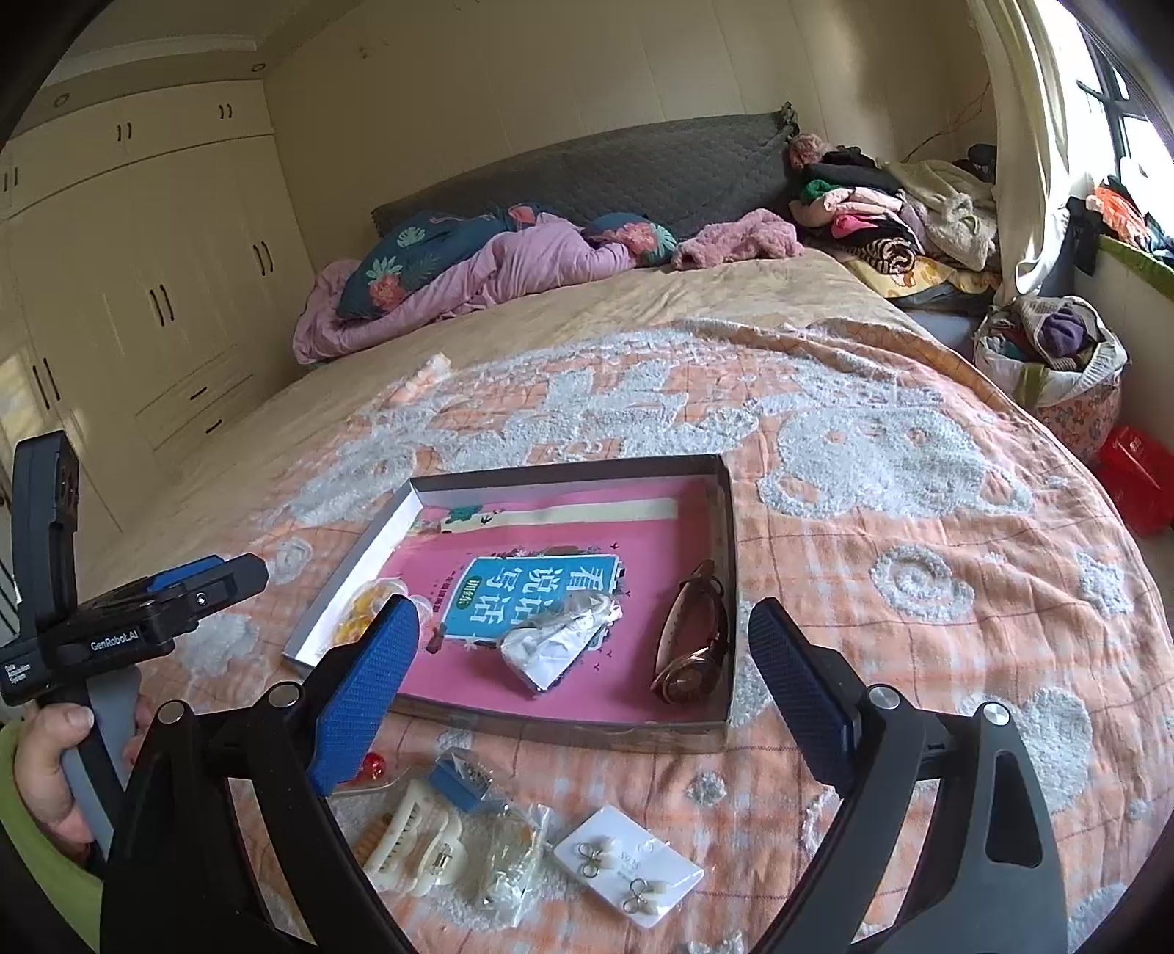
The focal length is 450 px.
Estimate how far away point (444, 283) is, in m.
1.414
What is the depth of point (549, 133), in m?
1.725
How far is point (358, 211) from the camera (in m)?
2.094
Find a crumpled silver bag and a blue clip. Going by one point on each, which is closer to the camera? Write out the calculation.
Crumpled silver bag: at (562, 643), depth ≈ 24.7 cm
Blue clip: at (459, 782), depth ≈ 17.8 cm
Comparison: 17.8 < 24.7
Answer: blue clip
